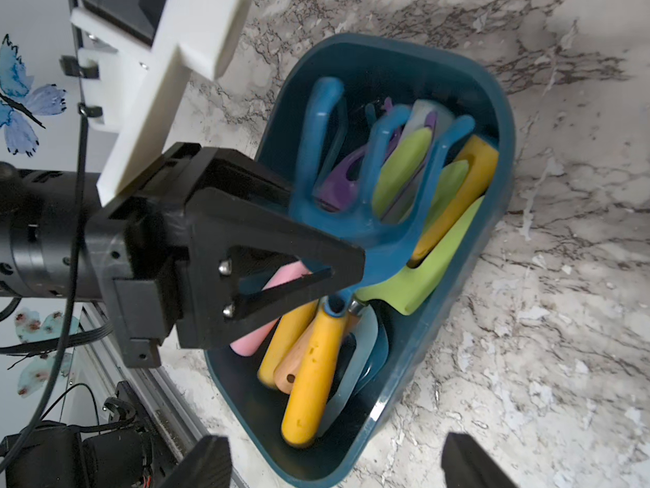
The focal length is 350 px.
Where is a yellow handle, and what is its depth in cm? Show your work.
Location: (310, 392)
Opposite edges: (293, 446), (333, 317)
Size in pixels = sqrt((333 - 293)^2 + (446 - 317)^2) = 135 px
Real size ≈ 8.6 cm
Depth = focal length * real size / size in pixels = 350 * 8.6 / 135 = 22.3 cm
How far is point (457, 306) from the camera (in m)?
0.222
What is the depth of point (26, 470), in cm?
32.9
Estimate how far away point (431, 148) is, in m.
0.178
